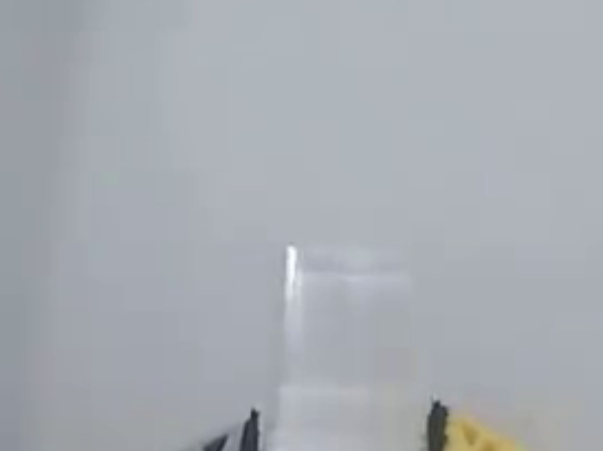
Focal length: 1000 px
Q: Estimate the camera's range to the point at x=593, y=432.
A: 49.6 cm
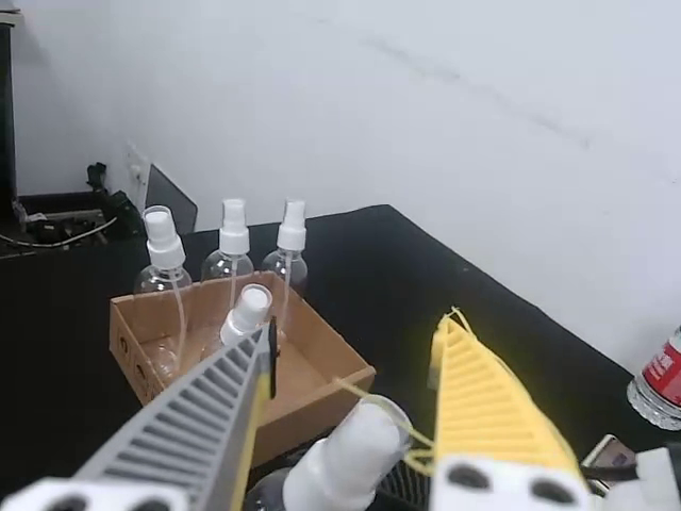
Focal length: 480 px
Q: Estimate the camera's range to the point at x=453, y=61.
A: 74.0 cm
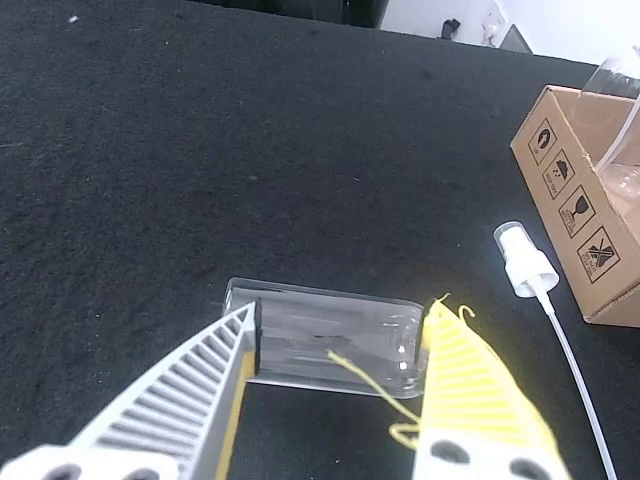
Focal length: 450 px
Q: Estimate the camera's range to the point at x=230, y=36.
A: 37.4 cm
